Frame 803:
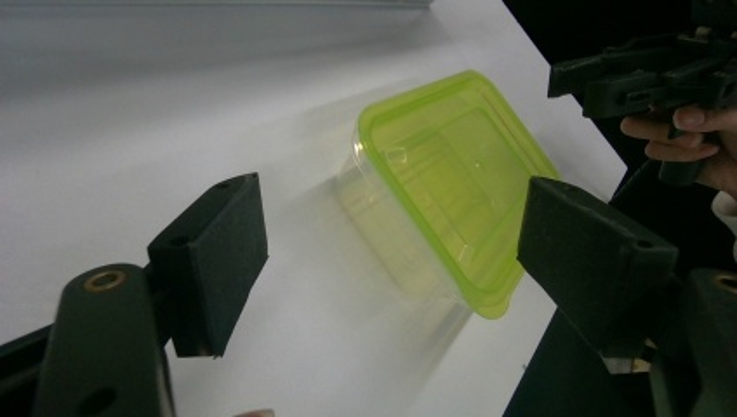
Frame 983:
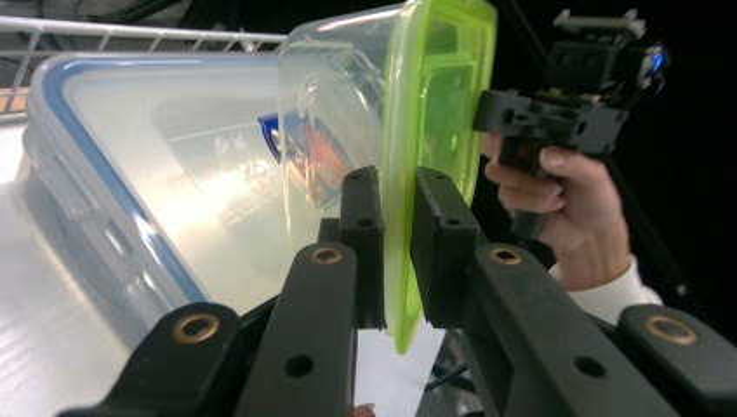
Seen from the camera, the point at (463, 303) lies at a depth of 0.089 metres.
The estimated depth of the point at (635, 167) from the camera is 1.111 metres.
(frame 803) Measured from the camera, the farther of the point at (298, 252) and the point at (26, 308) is the point at (298, 252).
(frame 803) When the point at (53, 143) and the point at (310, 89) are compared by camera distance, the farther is the point at (310, 89).
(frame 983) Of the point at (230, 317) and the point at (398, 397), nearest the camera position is the point at (230, 317).
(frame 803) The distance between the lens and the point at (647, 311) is 0.073 metres.
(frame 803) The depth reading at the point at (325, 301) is 0.177 metres.
